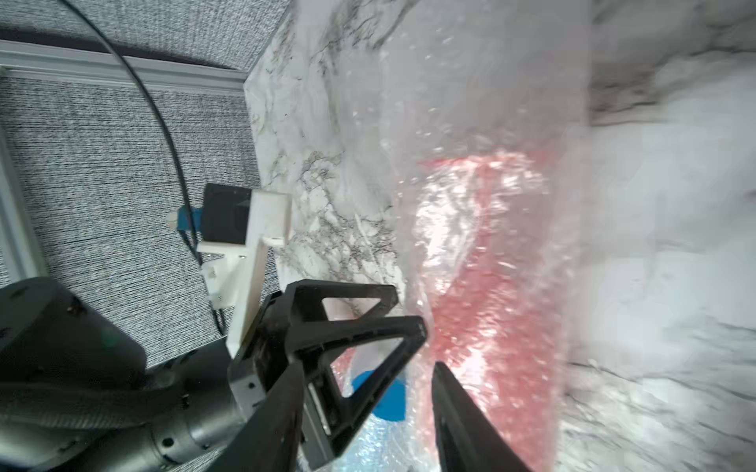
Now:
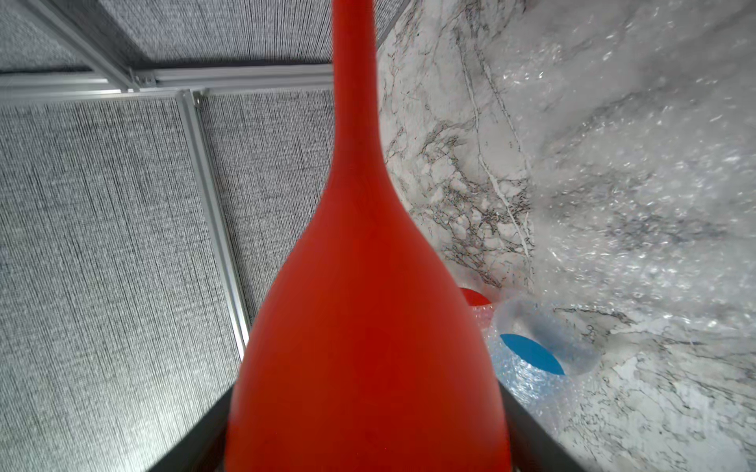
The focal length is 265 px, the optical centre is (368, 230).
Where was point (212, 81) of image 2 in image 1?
[15, 59]
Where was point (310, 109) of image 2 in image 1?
[180, 113]
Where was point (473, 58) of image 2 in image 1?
[336, 96]
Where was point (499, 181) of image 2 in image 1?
[361, 219]
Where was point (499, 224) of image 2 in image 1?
[363, 261]
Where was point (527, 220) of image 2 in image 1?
[383, 260]
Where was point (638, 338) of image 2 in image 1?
hidden
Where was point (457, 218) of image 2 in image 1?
[332, 251]
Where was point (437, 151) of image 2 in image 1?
[312, 180]
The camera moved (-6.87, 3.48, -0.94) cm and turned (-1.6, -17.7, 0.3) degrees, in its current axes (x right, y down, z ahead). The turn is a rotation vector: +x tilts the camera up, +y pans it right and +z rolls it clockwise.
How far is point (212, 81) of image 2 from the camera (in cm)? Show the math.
In image 1: (15, 59)
Lens distortion: small, but non-square pixels can throw off triangulation
Depth by eye ≈ 54.5 cm
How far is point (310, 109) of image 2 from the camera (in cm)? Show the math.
In image 1: (180, 113)
Lens distortion: small, but non-square pixels can throw off triangulation
Depth by eye ≈ 65.8 cm
